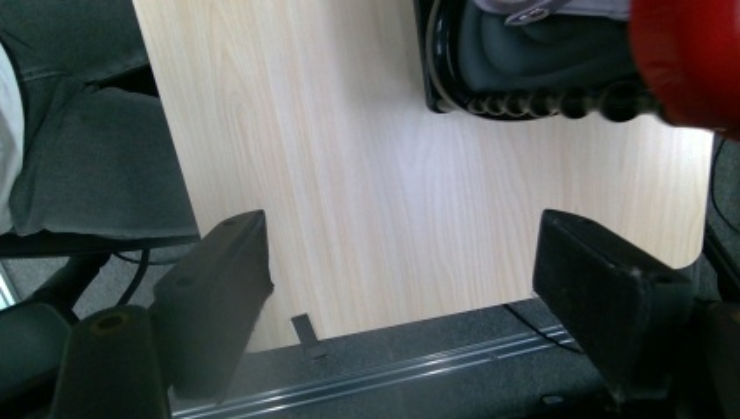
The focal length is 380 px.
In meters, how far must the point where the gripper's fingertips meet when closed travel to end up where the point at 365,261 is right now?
0.333

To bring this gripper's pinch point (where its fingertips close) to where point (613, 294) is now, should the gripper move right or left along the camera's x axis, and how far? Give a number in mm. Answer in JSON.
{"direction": "right", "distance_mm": 36}

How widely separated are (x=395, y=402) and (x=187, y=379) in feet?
4.418

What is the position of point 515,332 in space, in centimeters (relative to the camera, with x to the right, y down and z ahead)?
(47.5, 40.2, 122.8)

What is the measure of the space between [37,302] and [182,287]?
45.8cm

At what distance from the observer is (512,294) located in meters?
0.472

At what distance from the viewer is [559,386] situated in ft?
4.248

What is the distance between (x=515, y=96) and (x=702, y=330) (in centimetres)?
19.4

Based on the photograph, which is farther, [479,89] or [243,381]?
[243,381]

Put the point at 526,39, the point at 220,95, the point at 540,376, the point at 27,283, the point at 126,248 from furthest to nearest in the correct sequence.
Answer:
the point at 540,376 → the point at 27,283 → the point at 126,248 → the point at 220,95 → the point at 526,39

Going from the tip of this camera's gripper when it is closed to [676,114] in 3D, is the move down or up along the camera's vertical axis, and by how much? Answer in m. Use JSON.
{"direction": "up", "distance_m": 0.036}

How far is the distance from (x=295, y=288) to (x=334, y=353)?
843 mm

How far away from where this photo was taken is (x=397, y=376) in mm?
1235

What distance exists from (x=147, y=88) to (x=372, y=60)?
0.345 meters

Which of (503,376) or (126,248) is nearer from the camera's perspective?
(126,248)

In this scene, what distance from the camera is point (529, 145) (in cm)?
42.2

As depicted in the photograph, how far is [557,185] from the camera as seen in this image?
1.438 ft

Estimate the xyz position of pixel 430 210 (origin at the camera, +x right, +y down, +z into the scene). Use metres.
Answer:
(0.069, 0.002, 0.432)

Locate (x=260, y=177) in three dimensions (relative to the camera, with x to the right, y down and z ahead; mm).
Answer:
(-115, -34, 402)

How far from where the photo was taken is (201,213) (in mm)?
405

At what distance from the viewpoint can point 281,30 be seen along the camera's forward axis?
1.202 feet

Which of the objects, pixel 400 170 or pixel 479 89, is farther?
pixel 400 170

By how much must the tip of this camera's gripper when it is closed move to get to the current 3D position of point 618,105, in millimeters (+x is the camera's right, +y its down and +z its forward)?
(91, -48, 38)

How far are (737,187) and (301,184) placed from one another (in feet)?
4.818

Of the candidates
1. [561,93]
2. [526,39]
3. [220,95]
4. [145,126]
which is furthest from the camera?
[145,126]

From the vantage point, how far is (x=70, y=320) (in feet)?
1.310

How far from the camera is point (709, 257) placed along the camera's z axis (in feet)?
3.615
